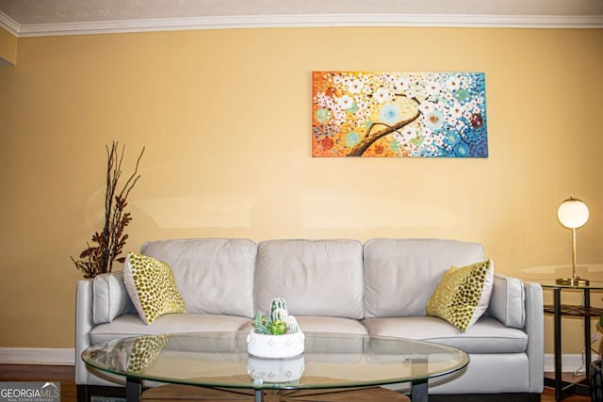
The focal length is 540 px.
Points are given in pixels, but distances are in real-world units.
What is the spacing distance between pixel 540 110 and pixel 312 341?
2.62m

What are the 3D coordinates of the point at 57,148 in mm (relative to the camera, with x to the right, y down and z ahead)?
(-1832, -397, 4039)

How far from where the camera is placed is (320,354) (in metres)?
2.06

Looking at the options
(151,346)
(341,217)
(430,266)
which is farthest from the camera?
(341,217)

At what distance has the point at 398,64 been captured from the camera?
3.93 m

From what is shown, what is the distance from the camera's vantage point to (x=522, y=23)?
12.9 ft

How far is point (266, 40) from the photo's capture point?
3992 millimetres

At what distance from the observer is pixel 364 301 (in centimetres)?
331

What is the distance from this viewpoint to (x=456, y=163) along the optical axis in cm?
386

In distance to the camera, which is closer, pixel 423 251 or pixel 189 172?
pixel 423 251

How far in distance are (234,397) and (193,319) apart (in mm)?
574

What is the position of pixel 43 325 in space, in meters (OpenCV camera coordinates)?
(-1.90, 0.91, 3.95)

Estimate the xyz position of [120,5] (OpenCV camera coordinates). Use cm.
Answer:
(-127, -138, 377)

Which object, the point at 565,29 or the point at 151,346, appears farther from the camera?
the point at 565,29

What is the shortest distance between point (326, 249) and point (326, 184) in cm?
65

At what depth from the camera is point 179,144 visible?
3959 millimetres

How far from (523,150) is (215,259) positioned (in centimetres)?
231

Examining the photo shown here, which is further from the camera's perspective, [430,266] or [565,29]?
[565,29]

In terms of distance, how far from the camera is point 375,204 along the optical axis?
3859 millimetres

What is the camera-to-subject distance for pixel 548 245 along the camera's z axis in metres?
3.81

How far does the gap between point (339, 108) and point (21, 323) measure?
283 centimetres

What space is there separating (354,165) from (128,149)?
168 cm

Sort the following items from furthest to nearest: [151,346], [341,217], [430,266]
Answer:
[341,217] > [430,266] > [151,346]
